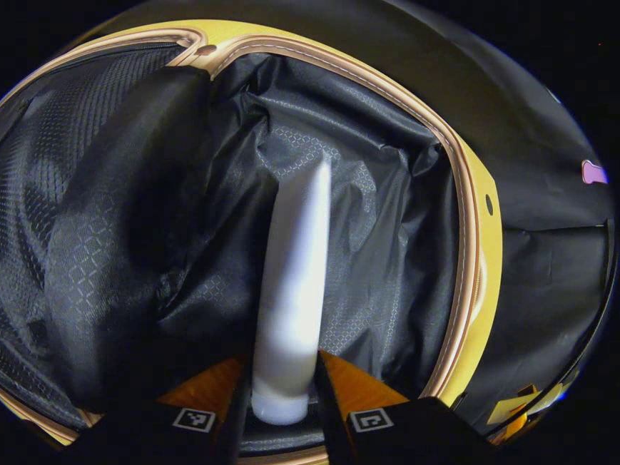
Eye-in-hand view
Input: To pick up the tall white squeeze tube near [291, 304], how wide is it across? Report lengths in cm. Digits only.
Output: 3.3
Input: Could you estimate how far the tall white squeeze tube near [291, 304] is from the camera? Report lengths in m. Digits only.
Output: 0.112
